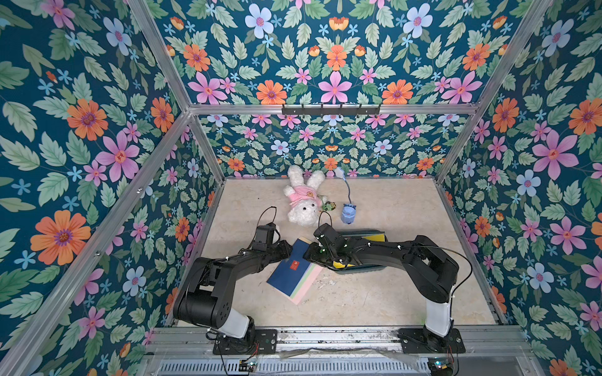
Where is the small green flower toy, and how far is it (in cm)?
(330, 206), 108.4 cm
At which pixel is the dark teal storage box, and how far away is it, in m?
(359, 234), 0.922 m
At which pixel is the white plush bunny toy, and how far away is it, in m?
(305, 202), 0.990 m
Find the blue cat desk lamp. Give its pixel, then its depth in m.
(348, 212), 0.986 m
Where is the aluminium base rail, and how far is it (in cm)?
(169, 352), 74.3 cm
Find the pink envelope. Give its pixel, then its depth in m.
(316, 271), 0.905 m
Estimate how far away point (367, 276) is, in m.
0.893
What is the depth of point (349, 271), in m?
0.878
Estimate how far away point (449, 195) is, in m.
1.193
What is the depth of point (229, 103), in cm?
94.0
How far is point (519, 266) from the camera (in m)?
0.788
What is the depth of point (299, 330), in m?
0.785
